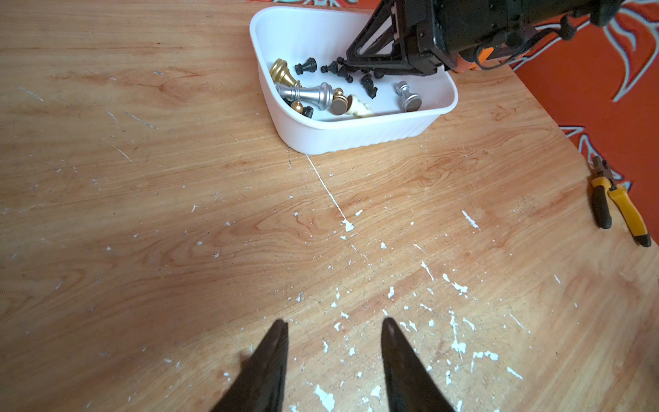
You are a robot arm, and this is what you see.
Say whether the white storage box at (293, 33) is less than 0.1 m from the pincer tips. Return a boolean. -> False
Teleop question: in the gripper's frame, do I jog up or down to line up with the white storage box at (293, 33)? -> Up
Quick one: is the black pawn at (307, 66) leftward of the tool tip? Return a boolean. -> True
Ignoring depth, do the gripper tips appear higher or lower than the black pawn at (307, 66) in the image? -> Lower
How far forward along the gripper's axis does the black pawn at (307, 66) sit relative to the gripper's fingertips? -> 29.5 cm
